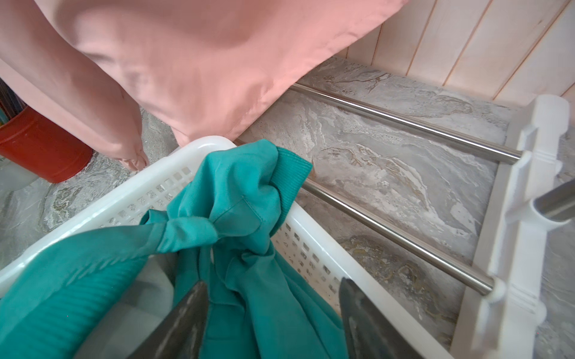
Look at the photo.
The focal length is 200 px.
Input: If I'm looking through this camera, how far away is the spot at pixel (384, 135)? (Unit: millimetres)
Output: roughly 311 millimetres
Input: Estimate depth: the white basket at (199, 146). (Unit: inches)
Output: roughly 8.5 inches
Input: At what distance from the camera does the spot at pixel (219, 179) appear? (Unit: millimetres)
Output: roughly 135 millimetres
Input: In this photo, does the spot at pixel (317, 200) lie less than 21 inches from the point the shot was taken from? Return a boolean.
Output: true
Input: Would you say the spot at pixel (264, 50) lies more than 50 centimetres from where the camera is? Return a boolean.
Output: false
